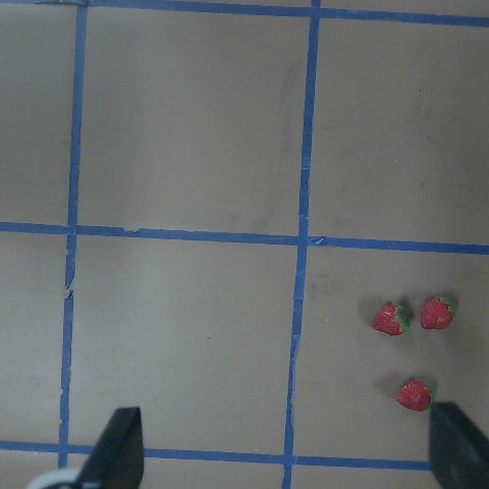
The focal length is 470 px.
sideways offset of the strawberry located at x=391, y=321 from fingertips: right 129mm
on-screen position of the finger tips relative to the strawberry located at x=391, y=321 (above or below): below
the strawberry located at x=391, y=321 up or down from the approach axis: down
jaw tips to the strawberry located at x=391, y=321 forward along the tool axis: 309mm
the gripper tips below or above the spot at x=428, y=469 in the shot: above
